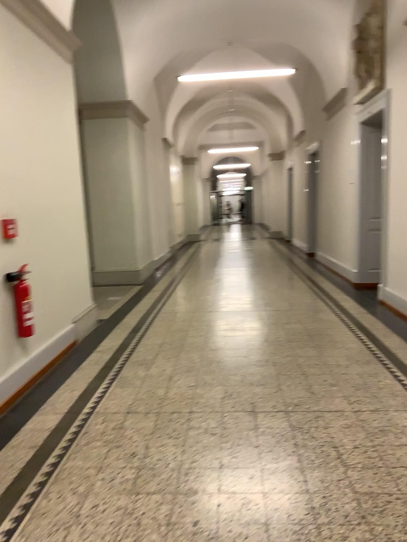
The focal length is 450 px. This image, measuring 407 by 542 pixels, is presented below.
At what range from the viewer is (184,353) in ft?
12.8

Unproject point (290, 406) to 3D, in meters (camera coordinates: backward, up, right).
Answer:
(-2.84, -0.89, 0.55)

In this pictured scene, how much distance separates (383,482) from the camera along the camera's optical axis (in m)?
2.05

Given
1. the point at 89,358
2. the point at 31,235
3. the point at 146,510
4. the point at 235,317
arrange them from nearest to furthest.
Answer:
the point at 146,510 → the point at 31,235 → the point at 89,358 → the point at 235,317

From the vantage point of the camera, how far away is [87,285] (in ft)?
16.4

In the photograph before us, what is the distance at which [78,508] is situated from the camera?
6.42ft

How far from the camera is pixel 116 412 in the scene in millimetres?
2854

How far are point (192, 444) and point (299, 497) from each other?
67cm

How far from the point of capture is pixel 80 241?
15.8 ft

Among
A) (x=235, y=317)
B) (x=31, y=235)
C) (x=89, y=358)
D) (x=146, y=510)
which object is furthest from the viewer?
(x=235, y=317)

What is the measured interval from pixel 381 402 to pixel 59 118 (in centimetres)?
361

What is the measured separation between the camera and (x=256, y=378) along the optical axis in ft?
10.8

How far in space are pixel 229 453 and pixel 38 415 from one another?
1.28 meters

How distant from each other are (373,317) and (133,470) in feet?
11.2

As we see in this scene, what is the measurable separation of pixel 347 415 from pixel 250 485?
3.02ft

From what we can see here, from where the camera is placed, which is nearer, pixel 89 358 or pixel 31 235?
pixel 31 235

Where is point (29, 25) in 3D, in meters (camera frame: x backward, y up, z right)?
(-3.68, 1.96, -1.41)

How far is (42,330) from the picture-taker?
366cm

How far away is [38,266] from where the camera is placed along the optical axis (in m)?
3.62

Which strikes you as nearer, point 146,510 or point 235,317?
point 146,510

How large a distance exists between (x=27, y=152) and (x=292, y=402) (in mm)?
2704

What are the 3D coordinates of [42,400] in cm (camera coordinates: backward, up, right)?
(-306, -92, -109)
